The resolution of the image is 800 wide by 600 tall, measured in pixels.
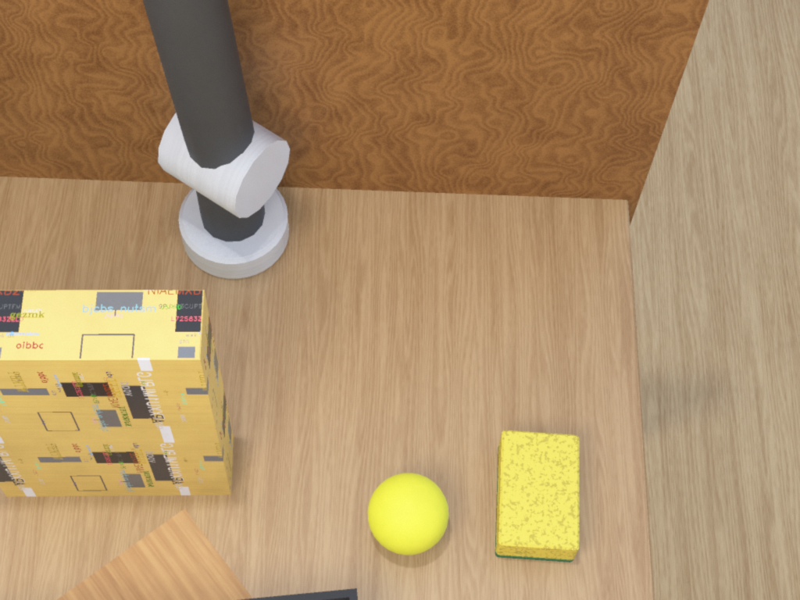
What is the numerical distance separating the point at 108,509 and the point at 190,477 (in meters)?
0.09

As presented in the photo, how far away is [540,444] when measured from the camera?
1.14 m

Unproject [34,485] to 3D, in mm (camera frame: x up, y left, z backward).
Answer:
(-154, 303, -1114)

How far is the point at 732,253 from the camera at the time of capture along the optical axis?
85.81 inches

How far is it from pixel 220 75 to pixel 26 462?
1.133 feet

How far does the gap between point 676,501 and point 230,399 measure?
989mm

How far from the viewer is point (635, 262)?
2.17m

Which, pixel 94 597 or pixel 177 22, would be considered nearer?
pixel 177 22

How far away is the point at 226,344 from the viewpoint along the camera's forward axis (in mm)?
1211

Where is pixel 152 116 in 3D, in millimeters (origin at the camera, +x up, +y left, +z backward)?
(164, 220, -1195)

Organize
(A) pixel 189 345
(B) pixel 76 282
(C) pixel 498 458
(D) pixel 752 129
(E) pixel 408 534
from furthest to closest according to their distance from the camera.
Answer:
1. (D) pixel 752 129
2. (B) pixel 76 282
3. (C) pixel 498 458
4. (E) pixel 408 534
5. (A) pixel 189 345

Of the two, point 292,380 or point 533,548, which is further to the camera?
point 292,380

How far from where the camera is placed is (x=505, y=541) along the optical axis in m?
1.09

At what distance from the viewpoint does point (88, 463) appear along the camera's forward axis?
1073mm

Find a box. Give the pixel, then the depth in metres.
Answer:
[111, 394], 0.957 metres

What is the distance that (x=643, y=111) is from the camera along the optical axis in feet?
3.85

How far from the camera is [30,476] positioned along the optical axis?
1.09 meters

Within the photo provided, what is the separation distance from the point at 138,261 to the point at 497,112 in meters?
0.36

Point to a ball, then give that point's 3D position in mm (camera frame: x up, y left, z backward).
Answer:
(408, 513), at (-171, -7, -1073)
